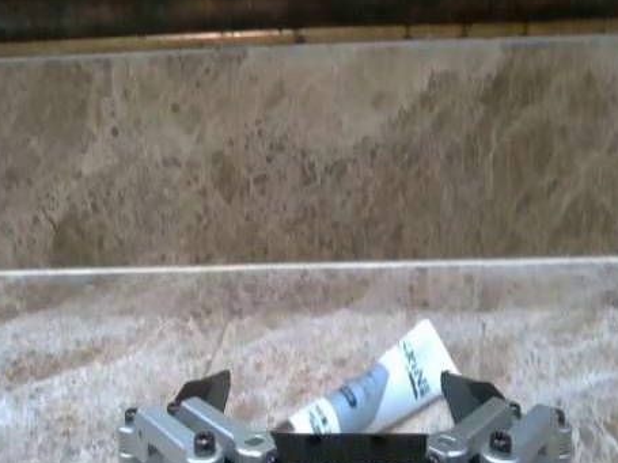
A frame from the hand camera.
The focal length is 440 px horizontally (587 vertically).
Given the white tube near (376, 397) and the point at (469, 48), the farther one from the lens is the point at (469, 48).
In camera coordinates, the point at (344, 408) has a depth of 21.2 centimetres.
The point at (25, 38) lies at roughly 29.5 centimetres from the camera.
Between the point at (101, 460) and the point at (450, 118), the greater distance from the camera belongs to the point at (450, 118).
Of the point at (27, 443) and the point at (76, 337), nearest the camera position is the point at (27, 443).
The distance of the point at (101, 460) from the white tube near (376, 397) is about 14.1 centimetres.
